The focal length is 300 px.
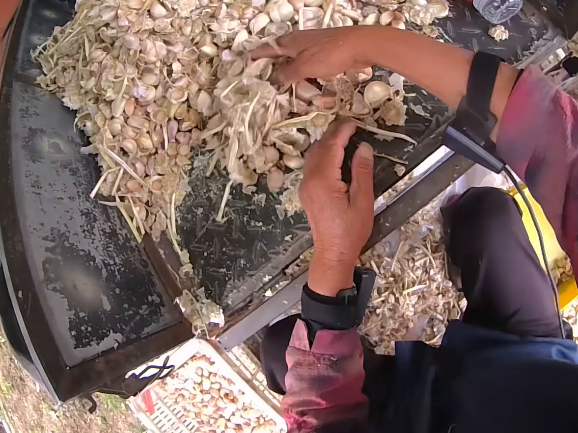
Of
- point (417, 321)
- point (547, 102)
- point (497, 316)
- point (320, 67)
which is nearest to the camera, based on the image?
point (547, 102)

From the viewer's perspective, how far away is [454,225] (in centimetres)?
37.0

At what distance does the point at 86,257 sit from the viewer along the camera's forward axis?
0.954ft

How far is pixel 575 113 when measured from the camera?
13.3cm

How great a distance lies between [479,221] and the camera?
32.5 cm

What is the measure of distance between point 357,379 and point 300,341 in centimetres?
8.2

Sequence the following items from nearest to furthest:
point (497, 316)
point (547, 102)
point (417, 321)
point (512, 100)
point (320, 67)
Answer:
1. point (547, 102)
2. point (512, 100)
3. point (320, 67)
4. point (497, 316)
5. point (417, 321)

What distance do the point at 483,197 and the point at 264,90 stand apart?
0.967ft

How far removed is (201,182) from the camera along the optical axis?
0.40m

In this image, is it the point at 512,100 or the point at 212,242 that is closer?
the point at 512,100

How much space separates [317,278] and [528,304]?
0.966ft

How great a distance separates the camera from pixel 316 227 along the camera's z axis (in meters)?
0.28

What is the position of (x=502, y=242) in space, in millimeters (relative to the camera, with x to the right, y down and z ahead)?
(261, 29, 303)

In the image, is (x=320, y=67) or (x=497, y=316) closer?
(x=320, y=67)

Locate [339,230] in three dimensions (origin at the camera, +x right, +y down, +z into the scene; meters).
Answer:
(0.045, 0.012, 0.269)

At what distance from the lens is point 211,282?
0.39m

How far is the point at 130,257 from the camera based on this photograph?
35.7 centimetres

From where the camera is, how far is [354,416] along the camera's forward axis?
0.884 ft

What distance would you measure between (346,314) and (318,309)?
29 mm

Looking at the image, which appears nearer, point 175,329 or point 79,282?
point 79,282

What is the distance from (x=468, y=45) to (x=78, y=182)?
53.6cm

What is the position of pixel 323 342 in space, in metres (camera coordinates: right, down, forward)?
(0.032, 0.123, 0.276)

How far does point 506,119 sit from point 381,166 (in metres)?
0.15
